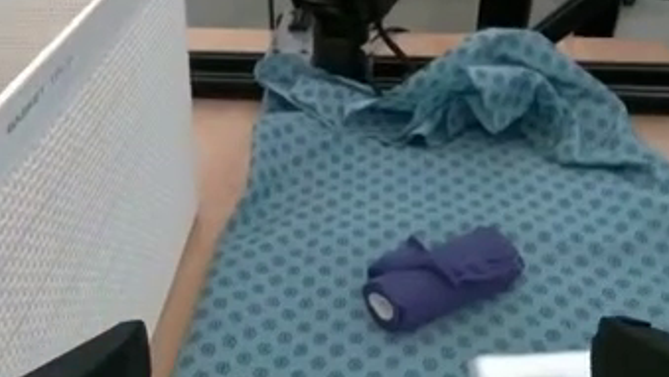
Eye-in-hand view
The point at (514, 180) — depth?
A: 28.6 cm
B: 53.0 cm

B

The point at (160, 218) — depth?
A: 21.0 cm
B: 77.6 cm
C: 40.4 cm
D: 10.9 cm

C

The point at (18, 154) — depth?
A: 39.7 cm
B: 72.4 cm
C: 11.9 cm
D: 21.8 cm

D

